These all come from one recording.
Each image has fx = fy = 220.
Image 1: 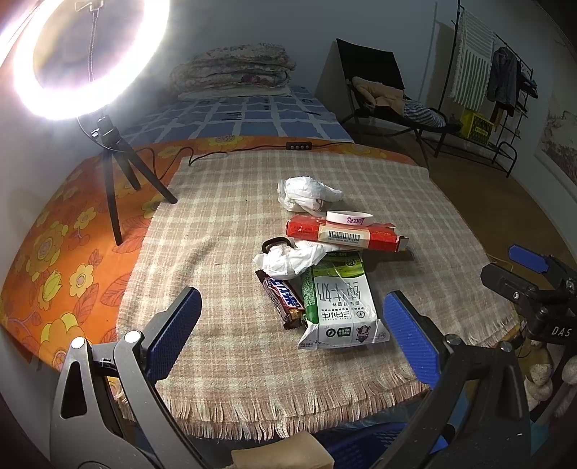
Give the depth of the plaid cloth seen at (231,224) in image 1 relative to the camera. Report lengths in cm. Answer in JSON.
{"result_cm": 33.2}
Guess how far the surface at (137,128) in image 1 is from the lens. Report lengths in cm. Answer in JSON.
{"result_cm": 73.2}
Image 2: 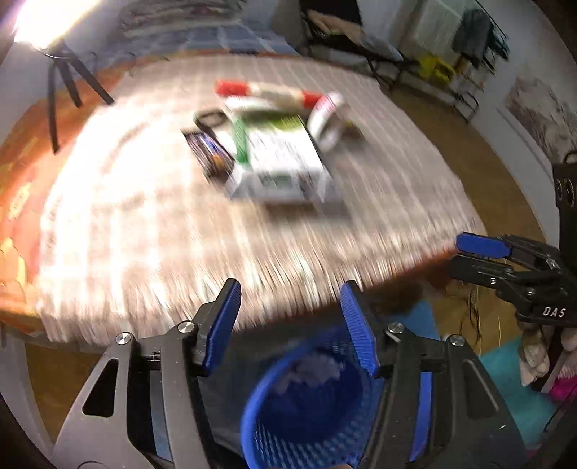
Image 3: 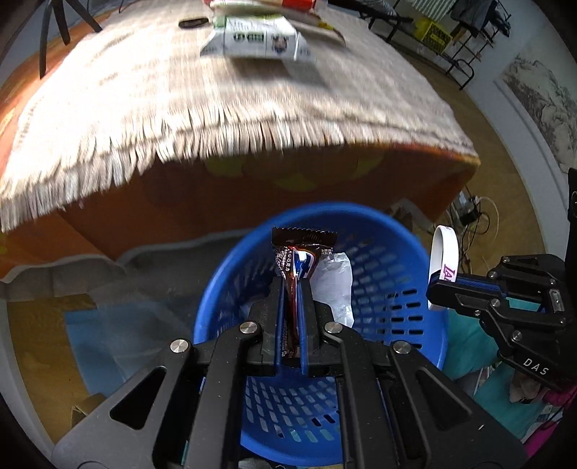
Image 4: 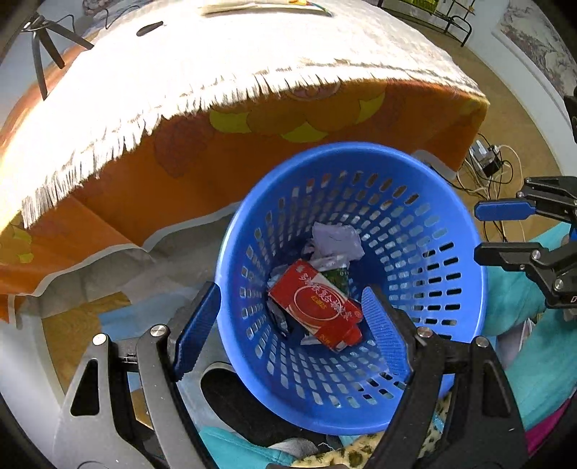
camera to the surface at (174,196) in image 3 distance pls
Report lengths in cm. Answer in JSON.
{"result_cm": 16.0}
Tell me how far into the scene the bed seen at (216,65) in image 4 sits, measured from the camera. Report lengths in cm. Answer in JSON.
{"result_cm": 13.4}
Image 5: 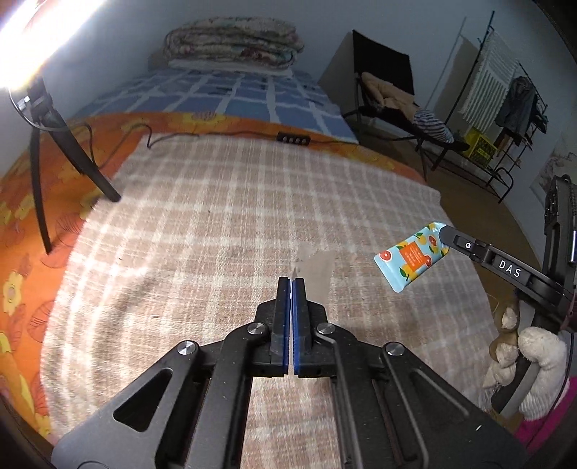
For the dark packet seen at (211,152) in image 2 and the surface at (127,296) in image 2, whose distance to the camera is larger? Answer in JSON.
{"result": "dark packet seen at (211,152) in image 2"}
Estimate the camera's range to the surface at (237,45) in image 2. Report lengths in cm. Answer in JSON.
{"result_cm": 54.7}
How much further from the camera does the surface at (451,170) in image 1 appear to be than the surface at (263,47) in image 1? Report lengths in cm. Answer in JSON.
{"result_cm": 44.9}
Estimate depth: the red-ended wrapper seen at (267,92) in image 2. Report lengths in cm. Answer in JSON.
{"result_cm": 20.3}
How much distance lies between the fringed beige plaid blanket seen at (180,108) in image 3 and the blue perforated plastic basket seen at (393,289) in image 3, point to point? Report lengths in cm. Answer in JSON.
{"result_cm": 29.0}
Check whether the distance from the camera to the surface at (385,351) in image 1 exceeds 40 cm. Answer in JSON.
{"result": false}
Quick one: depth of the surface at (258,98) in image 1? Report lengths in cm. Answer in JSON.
{"result_cm": 105.3}
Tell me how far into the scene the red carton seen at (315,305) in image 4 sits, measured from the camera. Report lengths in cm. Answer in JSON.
{"result_cm": 31.1}
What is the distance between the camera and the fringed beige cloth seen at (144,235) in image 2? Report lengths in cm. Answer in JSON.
{"result_cm": 16.0}
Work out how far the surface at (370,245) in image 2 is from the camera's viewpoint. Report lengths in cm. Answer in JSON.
{"result_cm": 20.9}
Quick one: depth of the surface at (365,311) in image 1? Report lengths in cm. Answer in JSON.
{"result_cm": 20.9}
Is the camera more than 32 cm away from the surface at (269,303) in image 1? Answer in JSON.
{"result": false}
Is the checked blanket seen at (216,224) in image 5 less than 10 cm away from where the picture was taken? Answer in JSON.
{"result": false}
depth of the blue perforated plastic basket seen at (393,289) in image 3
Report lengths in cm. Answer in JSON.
{"result_cm": 25.2}
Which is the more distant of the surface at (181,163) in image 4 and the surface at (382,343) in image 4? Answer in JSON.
{"result": "surface at (181,163) in image 4"}
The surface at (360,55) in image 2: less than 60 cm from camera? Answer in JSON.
{"result": false}
